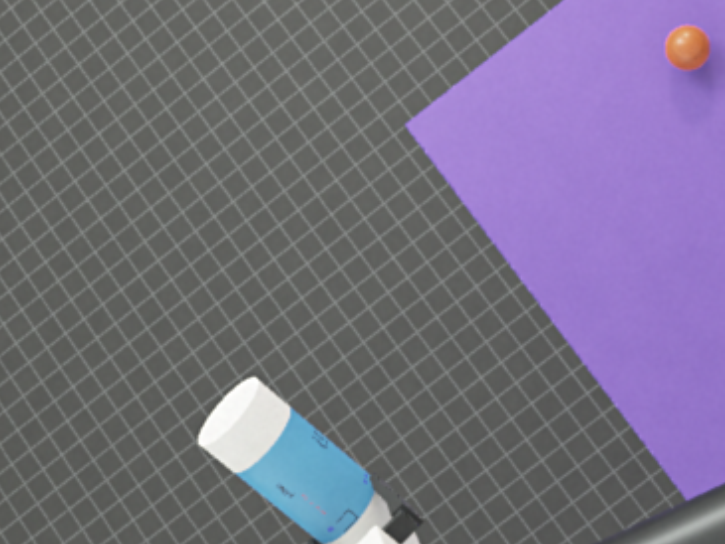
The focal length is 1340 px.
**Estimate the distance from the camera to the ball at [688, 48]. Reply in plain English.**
The camera is separated from the ball at [688, 48] by 143 cm.

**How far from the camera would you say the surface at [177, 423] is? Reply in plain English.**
The scene depth at the surface at [177, 423] is 250 cm.

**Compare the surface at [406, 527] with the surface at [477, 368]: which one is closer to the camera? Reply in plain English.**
Between the surface at [406, 527] and the surface at [477, 368], the one more in the foreground is the surface at [406, 527].

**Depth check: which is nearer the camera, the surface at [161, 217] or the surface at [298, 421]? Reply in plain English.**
In this photo, of the surface at [161, 217] and the surface at [298, 421], the one closer to the camera is the surface at [298, 421].

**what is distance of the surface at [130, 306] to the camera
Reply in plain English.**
In this image, the depth of the surface at [130, 306] is roughly 253 cm.

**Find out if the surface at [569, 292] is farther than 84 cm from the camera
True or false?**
true

